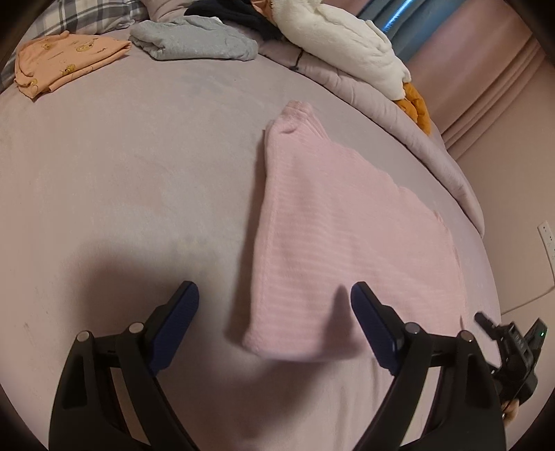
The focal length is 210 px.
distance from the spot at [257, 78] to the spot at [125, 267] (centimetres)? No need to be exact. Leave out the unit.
34
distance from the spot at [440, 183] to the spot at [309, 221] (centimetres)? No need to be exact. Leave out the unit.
70
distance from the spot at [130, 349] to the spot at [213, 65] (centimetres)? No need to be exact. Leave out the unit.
38
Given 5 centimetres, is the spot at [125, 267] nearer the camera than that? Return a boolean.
false
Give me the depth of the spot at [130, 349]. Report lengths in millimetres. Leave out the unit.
51
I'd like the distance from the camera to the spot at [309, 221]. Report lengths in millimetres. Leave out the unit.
152
